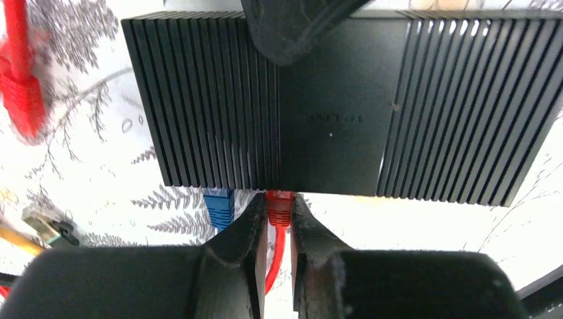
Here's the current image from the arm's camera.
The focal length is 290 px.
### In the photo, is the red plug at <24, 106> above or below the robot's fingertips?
above

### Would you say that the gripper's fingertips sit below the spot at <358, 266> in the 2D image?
no

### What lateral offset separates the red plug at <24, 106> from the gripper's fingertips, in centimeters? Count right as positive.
-11.7

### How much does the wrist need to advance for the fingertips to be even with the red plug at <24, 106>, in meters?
0.021

